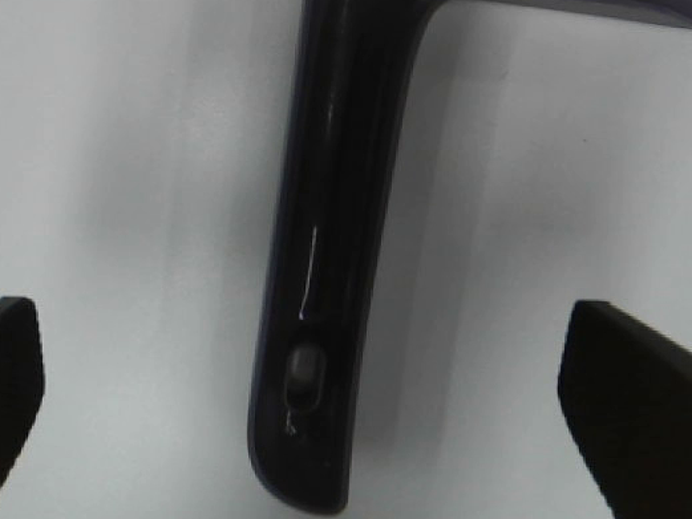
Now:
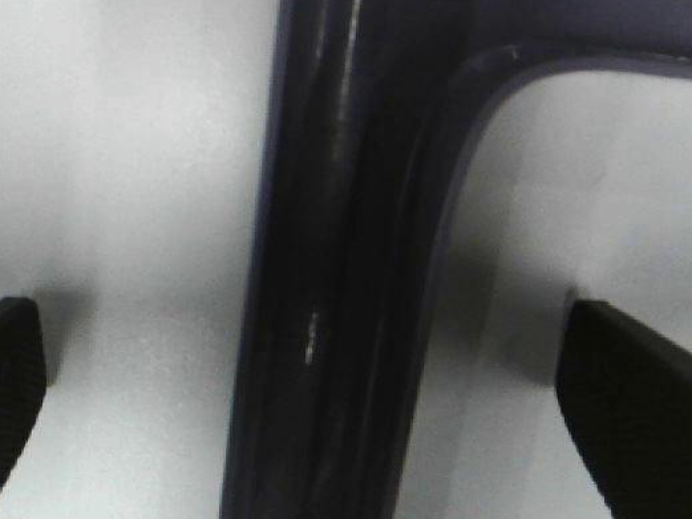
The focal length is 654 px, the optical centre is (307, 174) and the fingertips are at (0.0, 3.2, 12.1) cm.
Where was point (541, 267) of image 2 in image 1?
[471, 138]
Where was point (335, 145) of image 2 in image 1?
[339, 50]
